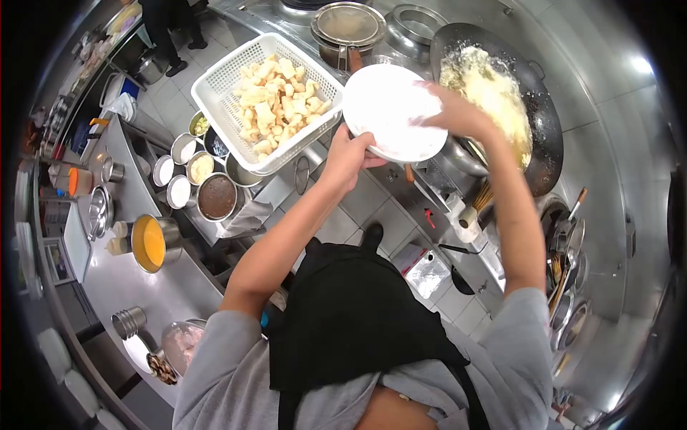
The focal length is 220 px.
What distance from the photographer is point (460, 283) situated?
4.609ft

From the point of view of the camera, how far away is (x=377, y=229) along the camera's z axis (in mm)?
1581

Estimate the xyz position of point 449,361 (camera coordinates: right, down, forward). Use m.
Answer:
(0.115, 0.163, 0.195)

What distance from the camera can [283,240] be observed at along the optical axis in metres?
0.33

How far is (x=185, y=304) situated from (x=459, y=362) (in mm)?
883

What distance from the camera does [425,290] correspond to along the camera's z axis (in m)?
1.26

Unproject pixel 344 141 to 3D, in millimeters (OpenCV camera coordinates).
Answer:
(-7, -127, 344)

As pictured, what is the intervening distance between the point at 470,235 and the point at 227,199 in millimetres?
921

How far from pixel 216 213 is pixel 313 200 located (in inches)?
18.74

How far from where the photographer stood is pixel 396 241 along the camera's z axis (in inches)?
62.14

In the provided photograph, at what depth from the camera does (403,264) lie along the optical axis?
53.86 inches

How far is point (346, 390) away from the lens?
0.16 m

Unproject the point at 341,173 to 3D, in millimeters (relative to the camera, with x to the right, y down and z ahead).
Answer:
(-11, -69, 327)

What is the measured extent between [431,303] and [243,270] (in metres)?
1.65

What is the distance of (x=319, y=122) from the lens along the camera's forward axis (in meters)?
0.52

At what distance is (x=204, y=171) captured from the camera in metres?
0.67
